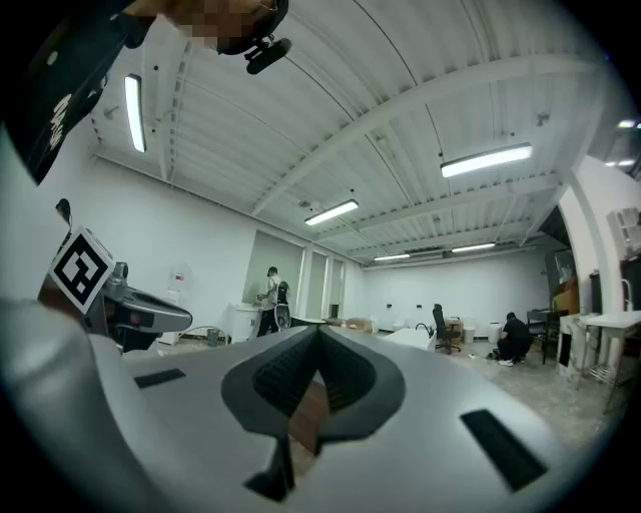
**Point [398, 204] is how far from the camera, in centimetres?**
Roughly 252.6 centimetres.

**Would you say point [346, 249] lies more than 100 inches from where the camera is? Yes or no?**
yes

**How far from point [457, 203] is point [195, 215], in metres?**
Approximately 4.714 metres.

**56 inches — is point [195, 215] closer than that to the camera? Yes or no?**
no

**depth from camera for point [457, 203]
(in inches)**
It's roughly 74.8 inches from the lens.

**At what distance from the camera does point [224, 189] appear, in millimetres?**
Somewhere near 2518 millimetres.

